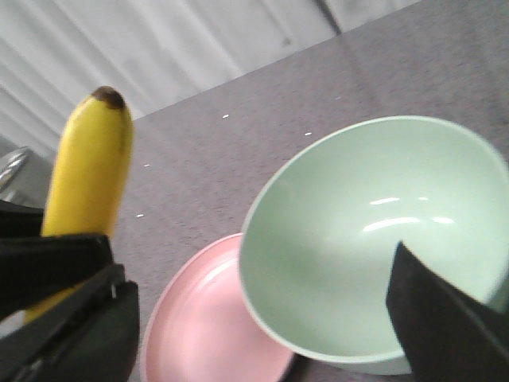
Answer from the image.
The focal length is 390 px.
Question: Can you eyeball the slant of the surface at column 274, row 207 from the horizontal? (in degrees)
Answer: 72

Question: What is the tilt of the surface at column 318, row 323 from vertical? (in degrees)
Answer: 35

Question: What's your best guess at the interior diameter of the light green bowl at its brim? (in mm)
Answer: 187

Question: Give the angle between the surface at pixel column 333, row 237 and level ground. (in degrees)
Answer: 44

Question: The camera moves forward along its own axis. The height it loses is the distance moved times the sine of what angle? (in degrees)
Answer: 34

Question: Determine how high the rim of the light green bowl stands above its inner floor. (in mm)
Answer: 87

